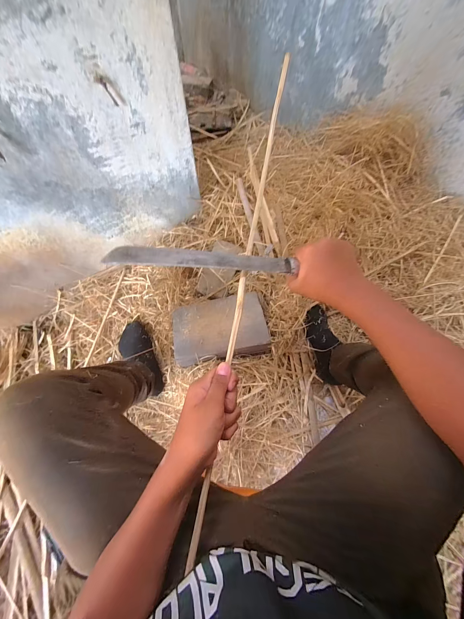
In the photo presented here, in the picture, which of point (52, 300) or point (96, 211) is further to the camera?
point (52, 300)

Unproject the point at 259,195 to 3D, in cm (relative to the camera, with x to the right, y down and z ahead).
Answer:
(4.6, -18.7, 40.2)

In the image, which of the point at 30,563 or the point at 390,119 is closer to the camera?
the point at 30,563

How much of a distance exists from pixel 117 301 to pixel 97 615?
743 mm

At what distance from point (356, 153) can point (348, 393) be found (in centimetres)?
79.1

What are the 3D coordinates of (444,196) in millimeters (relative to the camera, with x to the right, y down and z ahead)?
(674, -357, 775)

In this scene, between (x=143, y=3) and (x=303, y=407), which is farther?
(x=303, y=407)

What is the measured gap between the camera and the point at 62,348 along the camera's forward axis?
804 millimetres

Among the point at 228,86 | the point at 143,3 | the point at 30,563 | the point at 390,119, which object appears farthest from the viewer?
the point at 228,86

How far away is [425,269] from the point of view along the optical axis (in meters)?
0.74

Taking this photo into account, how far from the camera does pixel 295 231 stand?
861mm

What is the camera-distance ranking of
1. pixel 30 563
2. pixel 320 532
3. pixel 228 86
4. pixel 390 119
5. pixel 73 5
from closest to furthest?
pixel 320 532, pixel 73 5, pixel 30 563, pixel 390 119, pixel 228 86

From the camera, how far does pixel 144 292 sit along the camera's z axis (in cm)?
86.1

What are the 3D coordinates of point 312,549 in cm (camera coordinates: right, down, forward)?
(10.5, 31.3, 31.8)

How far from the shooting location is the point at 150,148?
65.2 centimetres

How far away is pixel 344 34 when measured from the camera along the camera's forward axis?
2.687 feet

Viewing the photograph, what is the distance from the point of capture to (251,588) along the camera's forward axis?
0.790 ft

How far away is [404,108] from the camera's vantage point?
73.5cm

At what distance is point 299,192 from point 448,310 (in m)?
0.62

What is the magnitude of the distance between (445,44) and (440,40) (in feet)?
0.06

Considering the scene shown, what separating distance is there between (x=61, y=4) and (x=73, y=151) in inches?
8.92

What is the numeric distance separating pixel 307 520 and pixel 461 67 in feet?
3.60

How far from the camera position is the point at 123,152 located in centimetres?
62.5
